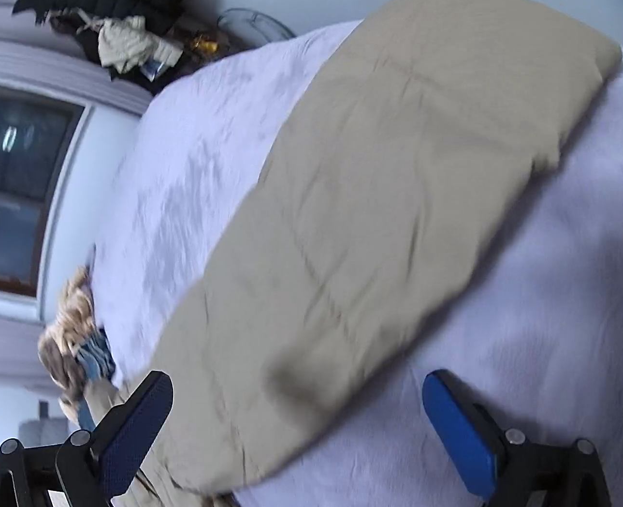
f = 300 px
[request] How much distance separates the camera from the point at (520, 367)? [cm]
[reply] Along the camera's viewing axis, the point at (520, 367) is 7.5 centimetres out.
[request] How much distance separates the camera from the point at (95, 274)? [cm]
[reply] Along the camera's viewing axis, the point at (95, 274) is 101.3 centimetres out.
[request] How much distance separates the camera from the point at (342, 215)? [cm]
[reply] Along the camera's viewing axis, the point at (342, 215) is 12.9 centimetres out.
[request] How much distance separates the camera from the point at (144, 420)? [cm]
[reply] Along the camera's viewing axis, the point at (144, 420) is 7.3 centimetres out.
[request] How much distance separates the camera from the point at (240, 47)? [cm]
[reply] Along the camera's viewing axis, the point at (240, 47) is 144.5 centimetres out.
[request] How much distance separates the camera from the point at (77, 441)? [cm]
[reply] Along the camera's viewing axis, the point at (77, 441) is 4.9 centimetres out.
